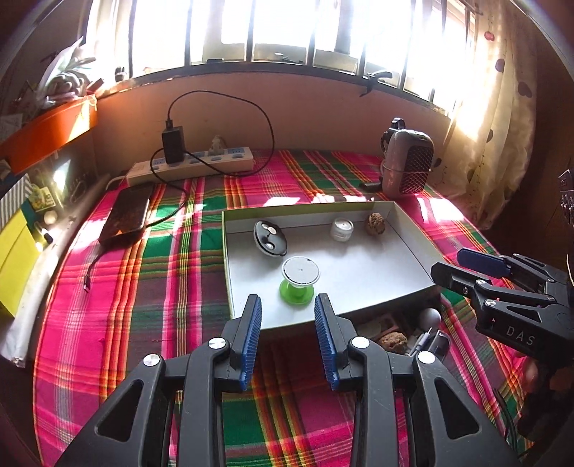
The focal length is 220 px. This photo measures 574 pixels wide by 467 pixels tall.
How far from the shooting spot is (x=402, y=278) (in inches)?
9.24

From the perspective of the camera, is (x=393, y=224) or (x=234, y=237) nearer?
(x=234, y=237)

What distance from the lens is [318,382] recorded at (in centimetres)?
14.9

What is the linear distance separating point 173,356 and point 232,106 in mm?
480

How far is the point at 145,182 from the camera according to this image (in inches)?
13.36

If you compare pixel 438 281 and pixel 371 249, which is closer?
pixel 438 281

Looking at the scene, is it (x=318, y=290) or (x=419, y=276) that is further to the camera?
(x=419, y=276)

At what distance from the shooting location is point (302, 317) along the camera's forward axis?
0.626 ft

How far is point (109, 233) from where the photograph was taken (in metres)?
0.228

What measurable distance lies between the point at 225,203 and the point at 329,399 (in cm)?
27.8

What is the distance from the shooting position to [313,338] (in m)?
0.177

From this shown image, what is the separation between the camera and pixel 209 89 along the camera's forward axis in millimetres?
374

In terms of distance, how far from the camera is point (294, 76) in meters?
0.393

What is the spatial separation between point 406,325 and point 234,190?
307mm

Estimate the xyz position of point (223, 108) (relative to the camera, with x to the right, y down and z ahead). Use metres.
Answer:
(-0.142, -0.301, 0.411)

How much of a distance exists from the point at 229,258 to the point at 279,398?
0.493ft

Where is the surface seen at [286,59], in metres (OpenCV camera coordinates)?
(-0.003, -0.434, 0.386)

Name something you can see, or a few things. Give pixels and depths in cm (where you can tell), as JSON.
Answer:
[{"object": "black round lid", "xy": [269, 237], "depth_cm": 23.7}, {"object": "black charger", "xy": [173, 145], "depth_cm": 34.2}, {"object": "small heater", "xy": [409, 165], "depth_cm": 32.3}, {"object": "brown textured nut", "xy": [375, 224], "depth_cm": 26.8}, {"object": "white ball", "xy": [429, 317], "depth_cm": 17.4}, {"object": "small clear jar", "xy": [341, 229]}]
